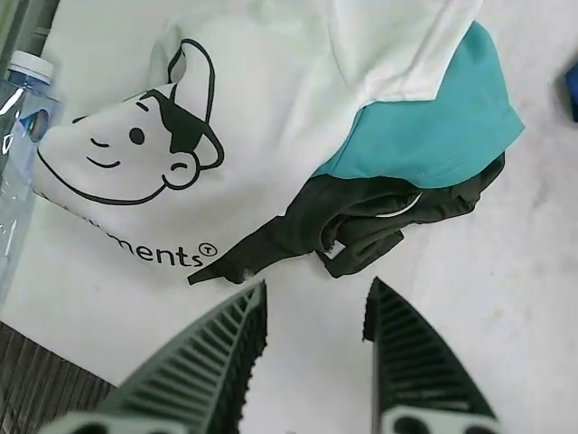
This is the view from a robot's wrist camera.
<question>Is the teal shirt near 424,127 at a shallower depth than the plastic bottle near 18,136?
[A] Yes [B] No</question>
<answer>[A] Yes</answer>
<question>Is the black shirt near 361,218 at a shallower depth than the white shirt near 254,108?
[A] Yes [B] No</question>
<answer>[B] No</answer>
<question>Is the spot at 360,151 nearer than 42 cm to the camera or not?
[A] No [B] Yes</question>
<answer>[B] Yes</answer>
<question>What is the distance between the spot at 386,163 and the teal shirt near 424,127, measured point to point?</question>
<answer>27 mm</answer>
